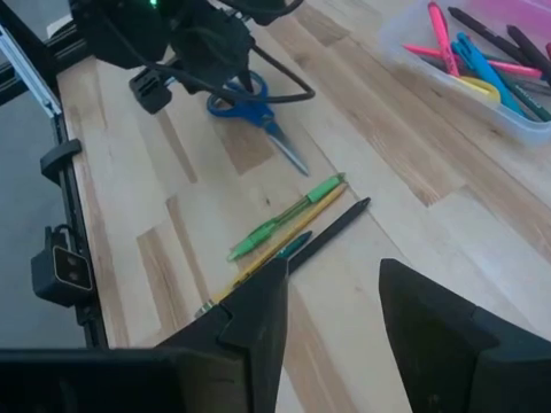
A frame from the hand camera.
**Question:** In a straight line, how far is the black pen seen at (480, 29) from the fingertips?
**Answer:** 42.3 cm

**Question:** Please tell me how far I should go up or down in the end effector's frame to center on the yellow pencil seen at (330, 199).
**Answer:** Down: 6.3 cm

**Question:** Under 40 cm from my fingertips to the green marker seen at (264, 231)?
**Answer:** Yes

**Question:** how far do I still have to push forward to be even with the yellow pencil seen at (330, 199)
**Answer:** 25.1 cm

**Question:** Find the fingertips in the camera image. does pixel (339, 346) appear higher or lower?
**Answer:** Lower

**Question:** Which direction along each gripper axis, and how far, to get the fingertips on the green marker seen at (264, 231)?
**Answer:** Left: 4.5 cm, down: 9.1 cm and forward: 23.7 cm

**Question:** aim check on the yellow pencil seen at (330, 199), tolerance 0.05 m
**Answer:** No

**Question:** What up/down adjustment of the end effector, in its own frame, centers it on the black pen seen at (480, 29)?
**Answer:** Up: 9.9 cm

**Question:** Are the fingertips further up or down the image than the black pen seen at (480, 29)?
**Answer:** Down

